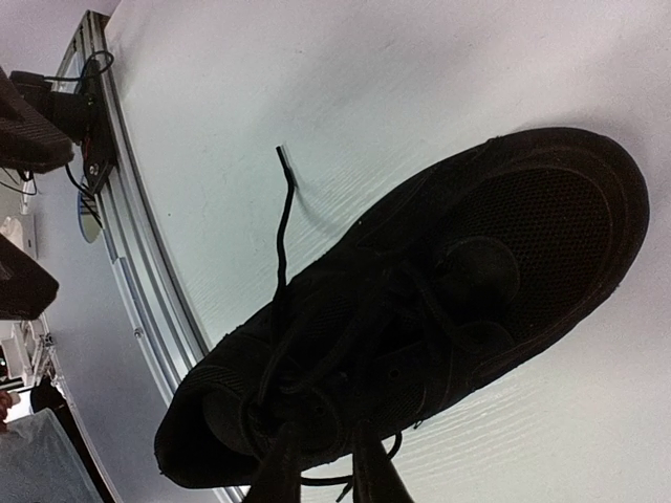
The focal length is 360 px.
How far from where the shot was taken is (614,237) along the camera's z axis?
3.74 inches

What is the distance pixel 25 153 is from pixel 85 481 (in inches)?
43.79

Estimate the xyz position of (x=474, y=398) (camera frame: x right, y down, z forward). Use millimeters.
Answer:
(84, 84, 184)

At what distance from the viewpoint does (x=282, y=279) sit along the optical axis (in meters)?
0.245

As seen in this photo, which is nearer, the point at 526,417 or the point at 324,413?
the point at 324,413

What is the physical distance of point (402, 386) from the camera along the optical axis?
123 millimetres

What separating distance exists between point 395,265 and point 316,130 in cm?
12.7

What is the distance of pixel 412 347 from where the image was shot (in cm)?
12.1

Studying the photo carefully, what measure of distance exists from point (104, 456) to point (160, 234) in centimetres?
49.7

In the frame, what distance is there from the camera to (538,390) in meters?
0.164

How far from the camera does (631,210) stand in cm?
9.2

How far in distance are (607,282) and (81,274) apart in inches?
22.06

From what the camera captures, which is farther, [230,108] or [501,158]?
[230,108]

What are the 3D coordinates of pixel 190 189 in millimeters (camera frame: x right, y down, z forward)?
(-119, -55, 294)

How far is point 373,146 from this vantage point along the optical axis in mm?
204

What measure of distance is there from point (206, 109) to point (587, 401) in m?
0.341

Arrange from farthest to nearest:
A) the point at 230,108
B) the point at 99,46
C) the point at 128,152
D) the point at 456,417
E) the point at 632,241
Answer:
the point at 99,46
the point at 128,152
the point at 230,108
the point at 456,417
the point at 632,241

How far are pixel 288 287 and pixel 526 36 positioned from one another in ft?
0.598

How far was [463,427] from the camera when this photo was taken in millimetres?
188

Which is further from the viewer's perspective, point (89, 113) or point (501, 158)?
point (89, 113)

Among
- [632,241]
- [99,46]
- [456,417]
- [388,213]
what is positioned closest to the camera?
[632,241]

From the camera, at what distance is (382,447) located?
7.5 cm

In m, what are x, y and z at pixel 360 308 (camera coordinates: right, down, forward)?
(0.012, 0.021, 0.134)
